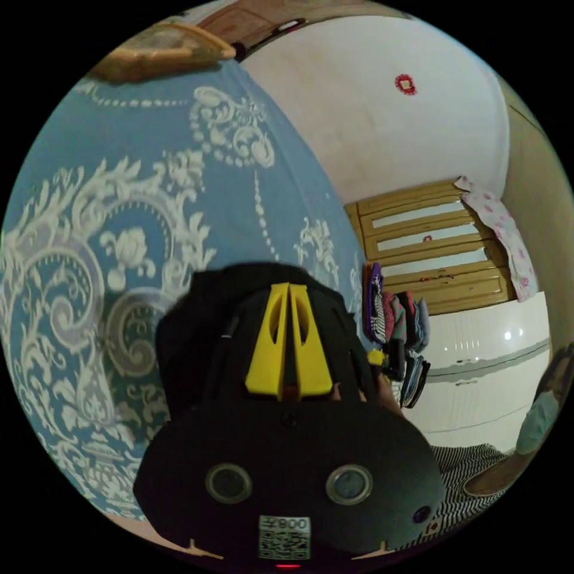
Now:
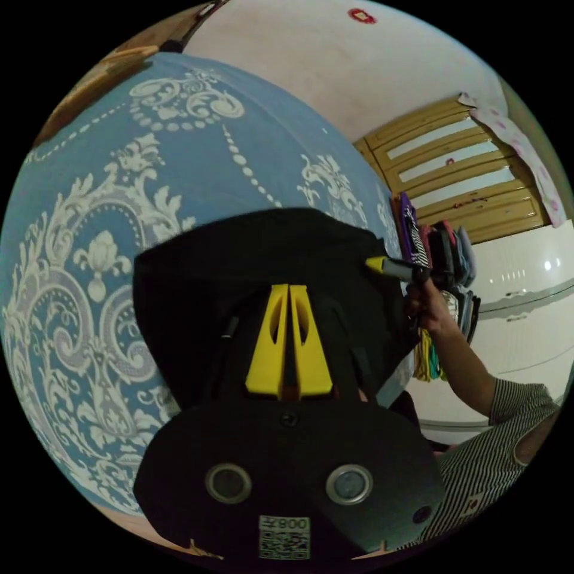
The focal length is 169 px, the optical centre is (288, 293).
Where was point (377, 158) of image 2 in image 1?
[362, 223]
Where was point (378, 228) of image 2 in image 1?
[346, 290]
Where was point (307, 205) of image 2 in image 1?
[297, 263]
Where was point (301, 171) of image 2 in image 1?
[300, 232]
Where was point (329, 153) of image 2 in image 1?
[325, 219]
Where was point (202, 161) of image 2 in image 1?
[233, 201]
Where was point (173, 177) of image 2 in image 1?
[208, 206]
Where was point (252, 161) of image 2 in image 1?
[267, 214]
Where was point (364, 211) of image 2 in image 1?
[338, 275]
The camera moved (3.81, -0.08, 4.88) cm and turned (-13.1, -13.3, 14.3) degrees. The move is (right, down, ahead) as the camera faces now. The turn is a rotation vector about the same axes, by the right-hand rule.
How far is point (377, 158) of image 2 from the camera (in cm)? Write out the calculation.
Same point in image 1: (362, 223)
Lens distortion: too large to triangulate
Depth by eye ≈ 151.5 cm
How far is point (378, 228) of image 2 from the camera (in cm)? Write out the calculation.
Same point in image 1: (346, 290)
Lens distortion: too large to triangulate
Depth by eye ≈ 49.9 cm
